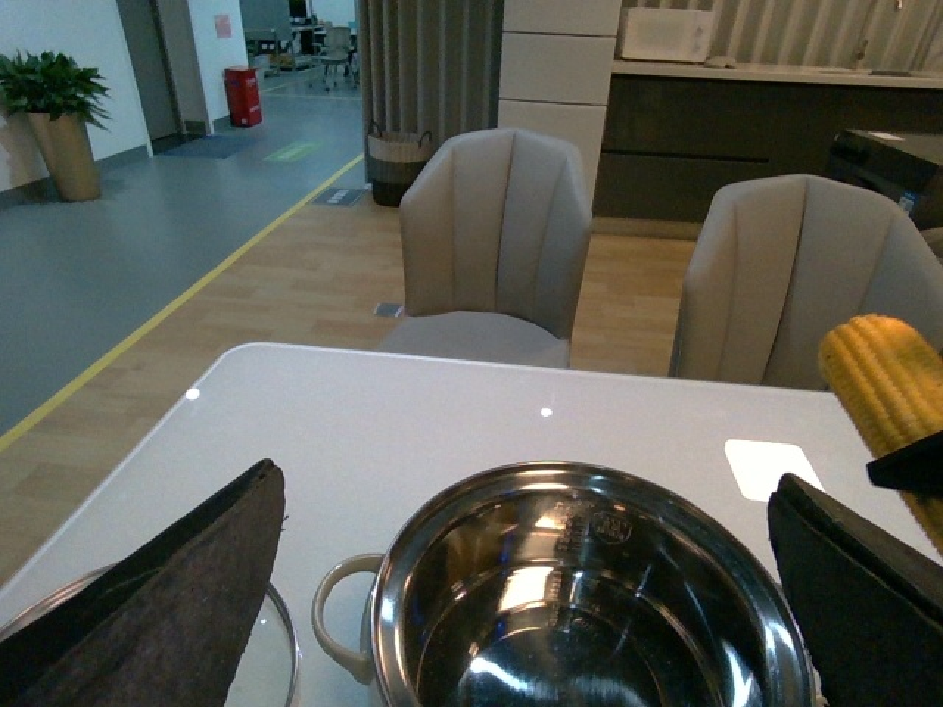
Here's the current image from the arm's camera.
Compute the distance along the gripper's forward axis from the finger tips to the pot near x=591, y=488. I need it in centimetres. Along the gripper's pointing direction, the pot near x=591, y=488 lies ahead of the fingertips by 23.1 cm.
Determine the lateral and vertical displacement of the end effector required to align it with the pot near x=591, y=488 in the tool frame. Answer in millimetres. The sideways and vertical offset from the gripper's axis to the pot near x=591, y=488 is 76 mm right and 210 mm down.
